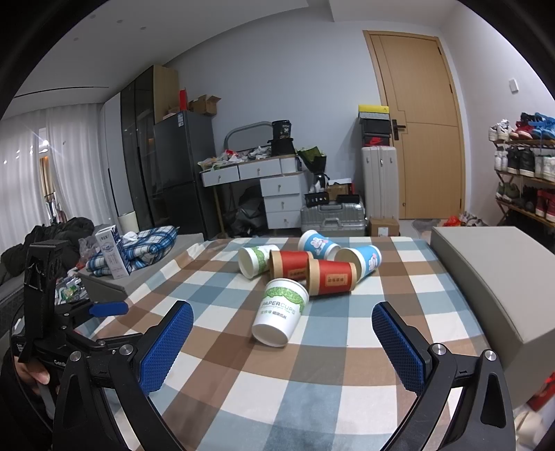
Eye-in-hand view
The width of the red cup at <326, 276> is 2.2in.
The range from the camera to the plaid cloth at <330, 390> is 7.5in.
